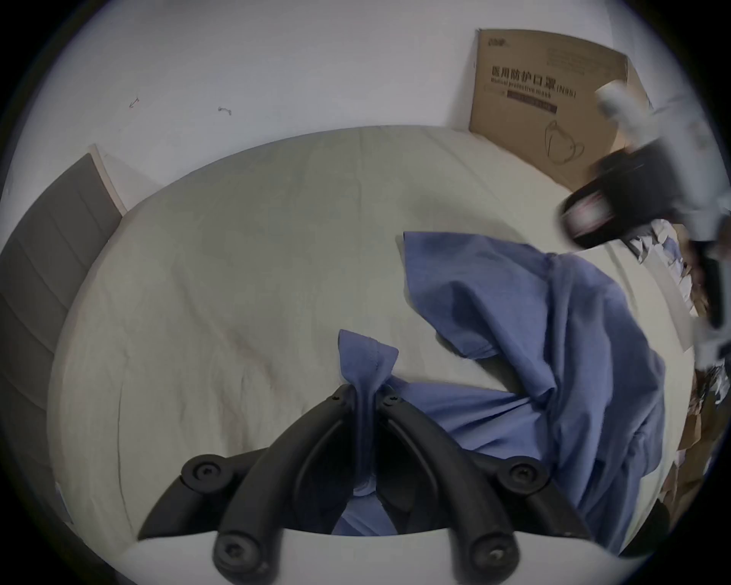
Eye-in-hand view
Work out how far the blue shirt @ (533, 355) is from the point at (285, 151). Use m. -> 0.618 meters
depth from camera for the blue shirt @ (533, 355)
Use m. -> 0.127 meters
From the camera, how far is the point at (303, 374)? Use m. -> 0.139 meters
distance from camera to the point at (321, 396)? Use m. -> 0.130 meters
